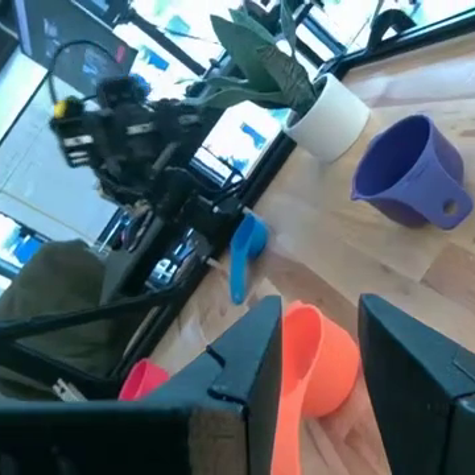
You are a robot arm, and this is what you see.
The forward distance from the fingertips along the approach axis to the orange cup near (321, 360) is 15.0 centimeters.
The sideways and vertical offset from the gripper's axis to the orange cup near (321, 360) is 1.5 centimeters to the right and 12.7 centimeters down.
